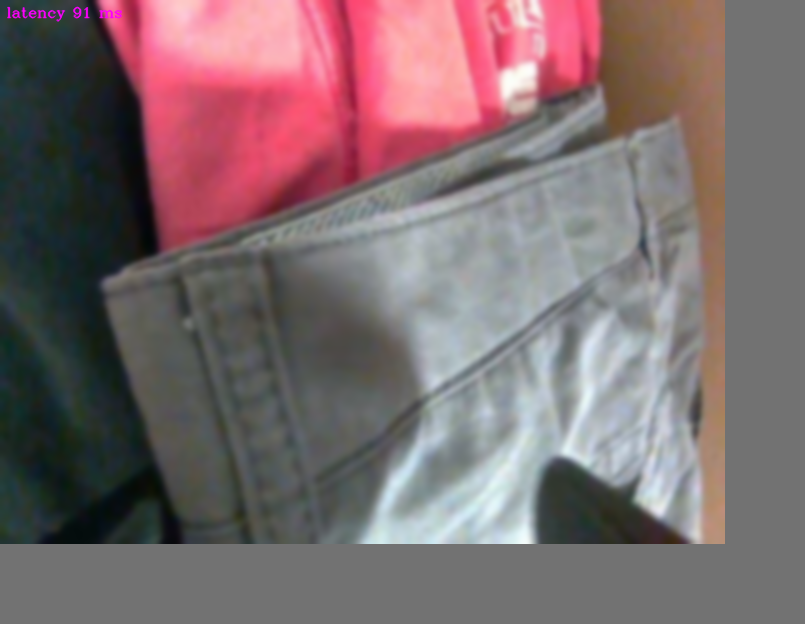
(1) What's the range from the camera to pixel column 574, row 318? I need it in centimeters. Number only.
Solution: 14
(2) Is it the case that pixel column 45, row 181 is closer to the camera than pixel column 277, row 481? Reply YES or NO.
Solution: NO
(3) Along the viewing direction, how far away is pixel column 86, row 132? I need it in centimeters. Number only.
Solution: 11
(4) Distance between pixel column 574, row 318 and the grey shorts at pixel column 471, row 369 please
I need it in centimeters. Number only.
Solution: 5
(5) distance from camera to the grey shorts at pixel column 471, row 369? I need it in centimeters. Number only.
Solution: 11
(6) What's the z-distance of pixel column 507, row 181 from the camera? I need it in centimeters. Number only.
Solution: 13
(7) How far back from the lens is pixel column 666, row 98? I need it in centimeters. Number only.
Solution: 30
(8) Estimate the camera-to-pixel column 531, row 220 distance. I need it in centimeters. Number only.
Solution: 14
